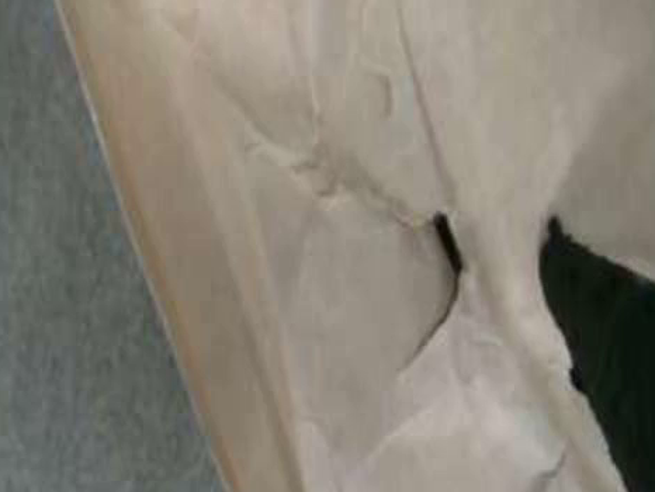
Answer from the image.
[INFO] the point at (9, 347) depth estimate (millimetres): 167
[INFO] depth to the point at (210, 475) (millimetres): 177
[INFO] the point at (82, 437) → the point at (9, 347) length (millimetres): 26
[INFO] the point at (54, 73) distance from viewpoint (millimetres): 164
[INFO] depth at the point at (70, 378) (millimetres): 170
[INFO] the point at (82, 437) camera range (millimetres): 171
[INFO] depth at the point at (55, 470) (millimetres): 171
